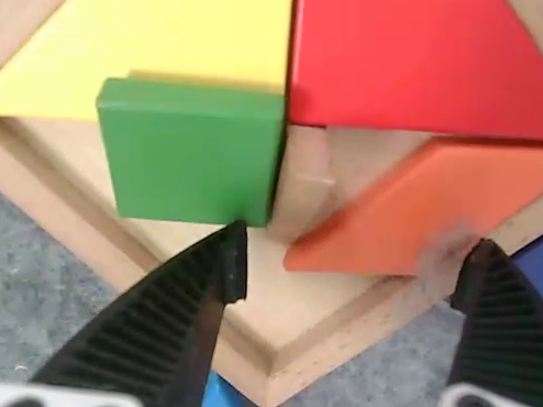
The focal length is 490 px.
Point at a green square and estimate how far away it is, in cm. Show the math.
Position in the image: (192, 150)
Edges: (103, 145), (280, 158)
Size in pixels = √((280 − 103)² + (158 − 145)²) = 177 px
Physical size ≈ 3.6 cm
Distance from the camera = focal length × physical size / size in pixels = 490 × 3.6 / 177 = 10.0 cm
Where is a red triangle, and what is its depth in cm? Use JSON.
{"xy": [412, 29], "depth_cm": 10.1}
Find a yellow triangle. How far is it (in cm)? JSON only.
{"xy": [181, 18], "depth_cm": 10.1}
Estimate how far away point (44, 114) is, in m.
0.108
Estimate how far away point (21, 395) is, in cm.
7.2
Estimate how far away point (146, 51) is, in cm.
10.3
